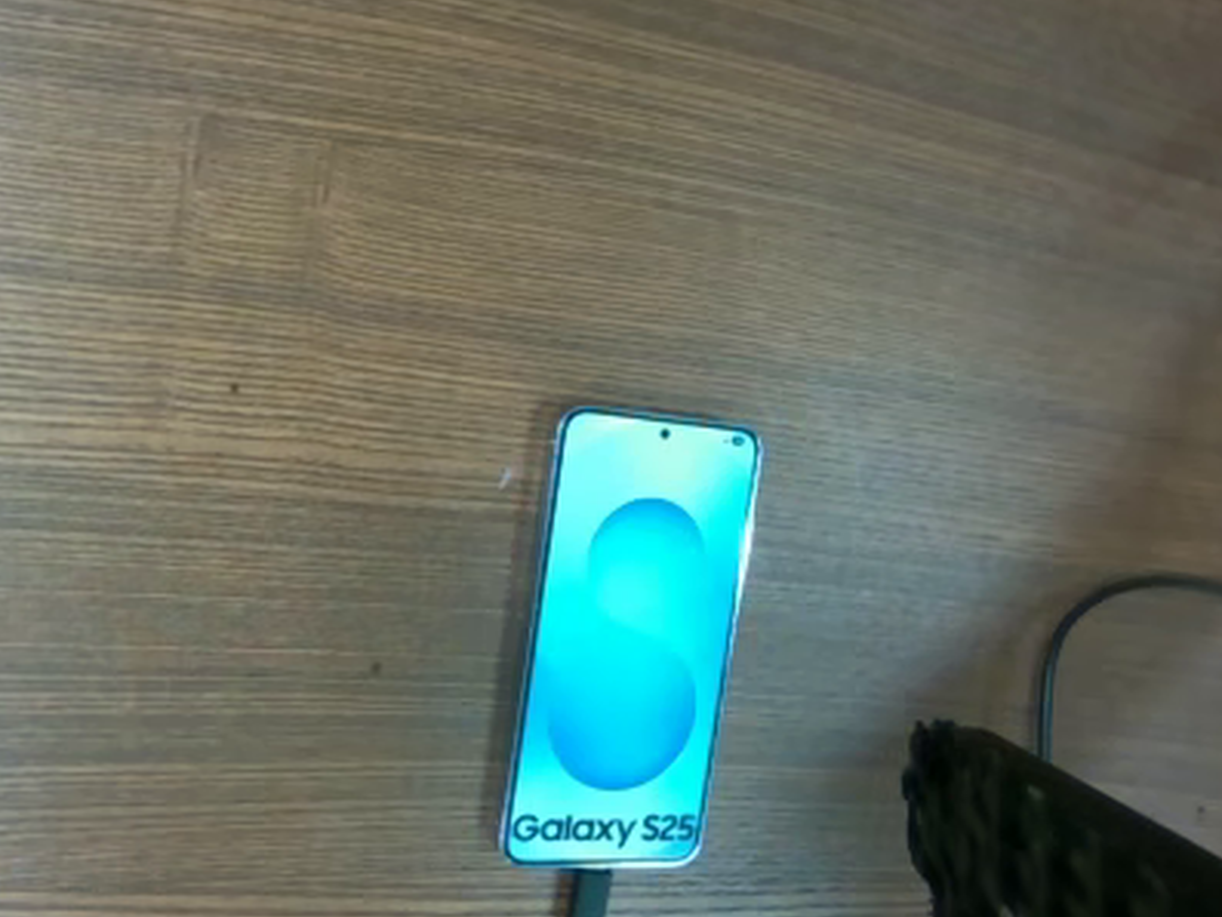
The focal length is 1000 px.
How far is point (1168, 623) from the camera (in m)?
0.393
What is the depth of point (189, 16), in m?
0.271
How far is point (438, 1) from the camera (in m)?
0.290
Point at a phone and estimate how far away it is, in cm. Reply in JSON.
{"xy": [651, 509], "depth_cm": 31.3}
